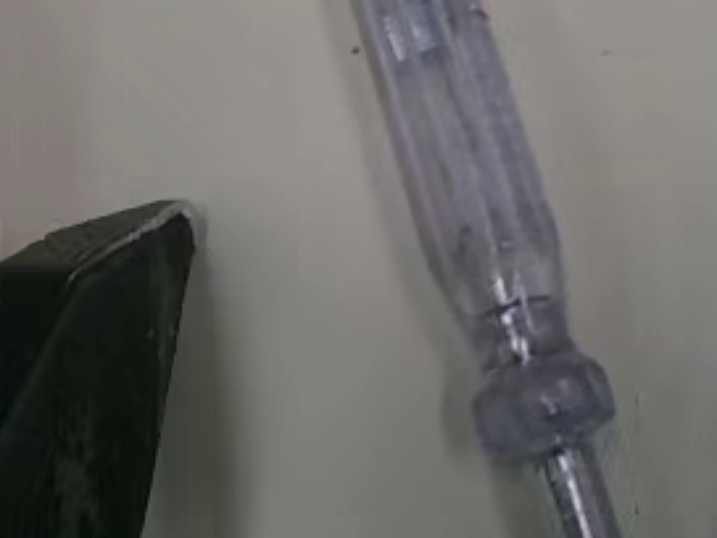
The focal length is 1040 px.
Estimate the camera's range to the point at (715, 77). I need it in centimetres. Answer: 10.8 cm.
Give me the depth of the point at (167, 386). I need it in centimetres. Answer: 9.7 cm.
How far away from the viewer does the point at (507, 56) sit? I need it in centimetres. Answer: 10.9 cm.
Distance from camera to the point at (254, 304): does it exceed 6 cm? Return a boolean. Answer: True
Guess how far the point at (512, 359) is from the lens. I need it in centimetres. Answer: 9.8 cm.
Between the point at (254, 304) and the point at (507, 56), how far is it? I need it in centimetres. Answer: 3.7 cm.
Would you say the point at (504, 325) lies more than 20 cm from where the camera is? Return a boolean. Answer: False
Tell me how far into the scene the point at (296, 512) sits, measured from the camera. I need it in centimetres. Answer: 9.9 cm.
